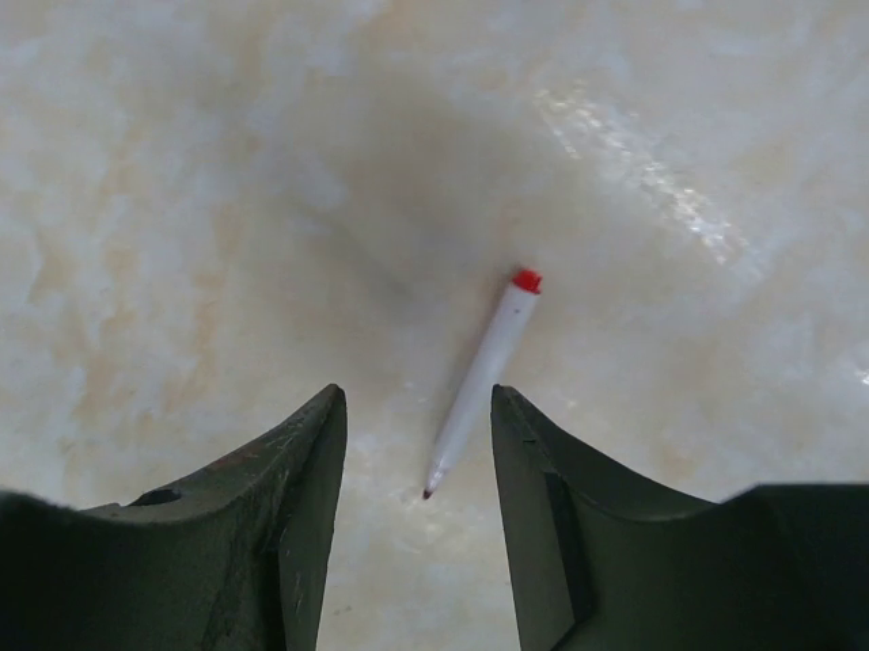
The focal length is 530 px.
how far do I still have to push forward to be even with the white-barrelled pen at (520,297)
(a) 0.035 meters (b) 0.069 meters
(a) 0.035 meters
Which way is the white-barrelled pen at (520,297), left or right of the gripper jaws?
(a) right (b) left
(a) right
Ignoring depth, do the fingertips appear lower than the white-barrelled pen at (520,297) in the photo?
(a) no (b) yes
(b) yes
